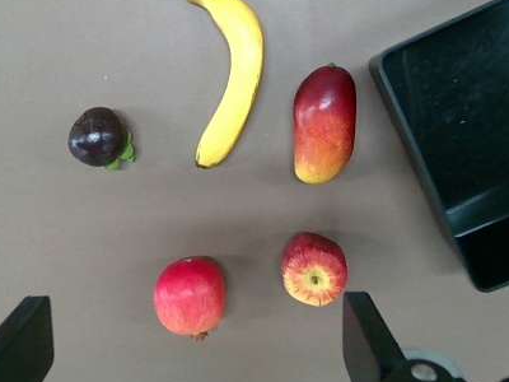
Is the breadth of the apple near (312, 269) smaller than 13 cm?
Yes

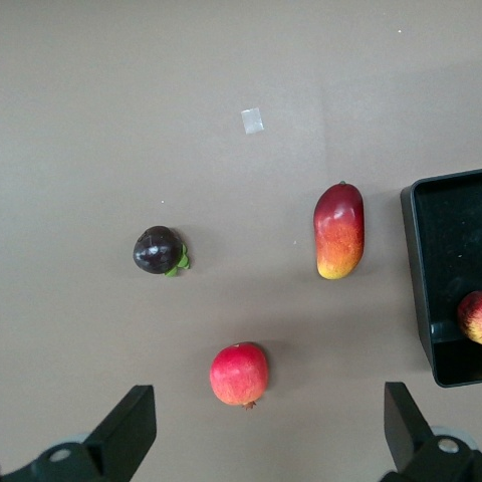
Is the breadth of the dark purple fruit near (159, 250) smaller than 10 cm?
Yes

